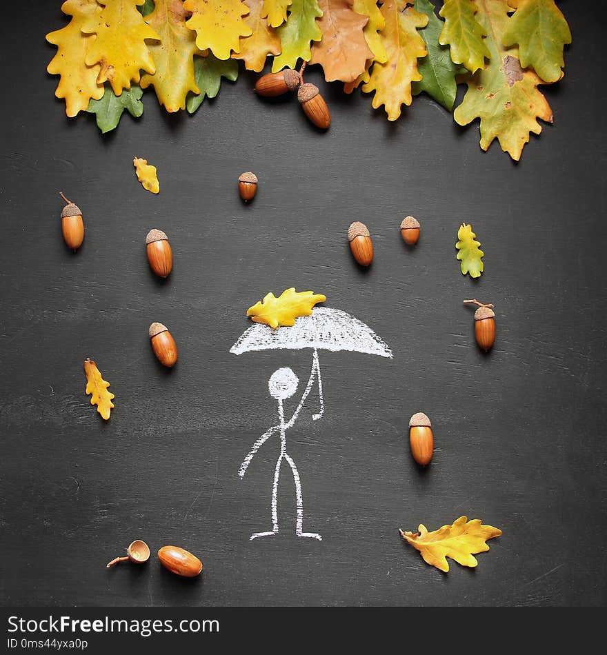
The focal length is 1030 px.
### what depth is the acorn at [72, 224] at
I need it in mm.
Somewhere near 626 mm.

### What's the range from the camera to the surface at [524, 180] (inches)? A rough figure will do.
Depth: 25 in.

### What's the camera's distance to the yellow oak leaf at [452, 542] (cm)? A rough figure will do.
Around 62 cm.

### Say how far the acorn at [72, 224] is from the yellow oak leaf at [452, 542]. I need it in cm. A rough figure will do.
Roughly 30 cm in a straight line.

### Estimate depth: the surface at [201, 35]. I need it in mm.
The camera is 617 mm from the surface at [201, 35].

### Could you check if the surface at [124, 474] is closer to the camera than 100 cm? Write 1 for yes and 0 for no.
1

